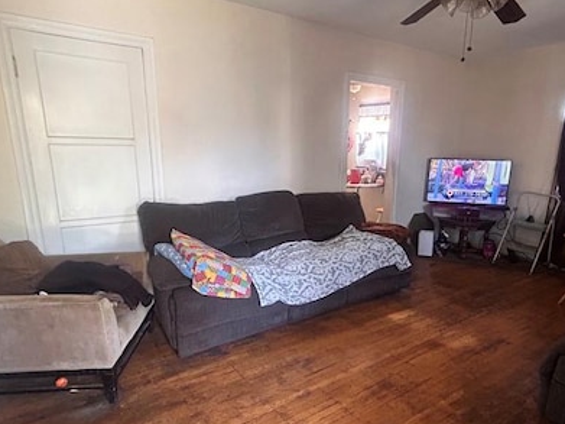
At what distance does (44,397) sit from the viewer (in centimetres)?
203

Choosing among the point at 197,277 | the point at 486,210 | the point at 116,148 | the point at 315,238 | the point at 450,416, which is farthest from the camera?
the point at 486,210

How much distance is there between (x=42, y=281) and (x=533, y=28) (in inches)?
180

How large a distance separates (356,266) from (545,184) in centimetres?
295

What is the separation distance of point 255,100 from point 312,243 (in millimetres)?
1417

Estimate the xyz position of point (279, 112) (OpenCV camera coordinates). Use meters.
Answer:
(0.00, -0.95, 3.68)

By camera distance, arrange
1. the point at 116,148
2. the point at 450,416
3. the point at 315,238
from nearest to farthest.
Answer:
the point at 450,416 < the point at 116,148 < the point at 315,238

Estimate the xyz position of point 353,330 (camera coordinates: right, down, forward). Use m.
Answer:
(0.55, 0.90, 2.69)

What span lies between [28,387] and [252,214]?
1.96 metres

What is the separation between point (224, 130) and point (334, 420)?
2509mm

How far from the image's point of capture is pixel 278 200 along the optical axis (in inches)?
141

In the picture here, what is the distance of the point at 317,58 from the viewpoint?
3816mm

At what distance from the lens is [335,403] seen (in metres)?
1.90

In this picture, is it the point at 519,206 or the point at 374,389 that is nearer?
the point at 374,389

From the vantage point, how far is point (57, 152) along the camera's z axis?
277cm

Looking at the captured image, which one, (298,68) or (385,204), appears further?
(385,204)

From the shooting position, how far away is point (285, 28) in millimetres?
3578

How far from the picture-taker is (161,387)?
2.10 m

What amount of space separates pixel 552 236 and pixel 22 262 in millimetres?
5019

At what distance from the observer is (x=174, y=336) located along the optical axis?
2.35 meters

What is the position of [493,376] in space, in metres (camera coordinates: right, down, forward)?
(1.28, 1.00, 2.06)

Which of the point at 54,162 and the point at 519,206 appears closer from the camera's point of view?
the point at 54,162

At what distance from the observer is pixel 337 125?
4.06 m
